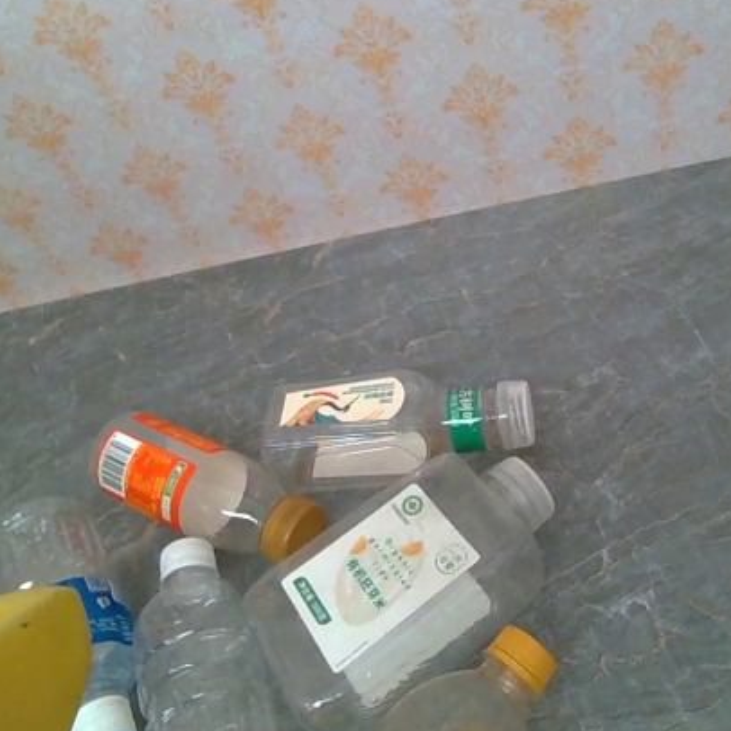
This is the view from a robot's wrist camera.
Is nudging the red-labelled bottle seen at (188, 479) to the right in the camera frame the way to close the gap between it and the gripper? yes
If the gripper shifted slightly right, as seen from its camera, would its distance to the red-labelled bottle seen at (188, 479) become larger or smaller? larger
